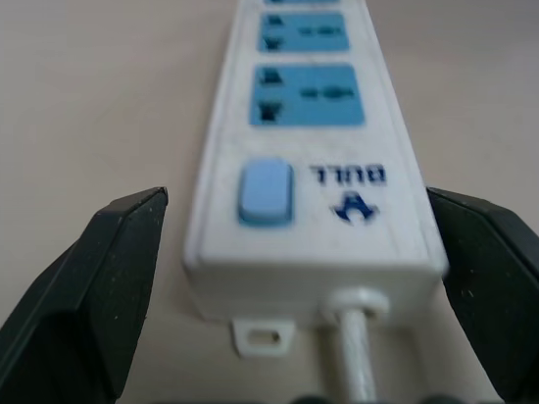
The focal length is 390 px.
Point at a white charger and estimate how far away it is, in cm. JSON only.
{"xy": [312, 232], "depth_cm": 8.4}
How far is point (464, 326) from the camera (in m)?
0.081
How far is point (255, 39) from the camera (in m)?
0.142
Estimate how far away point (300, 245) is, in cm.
8.3
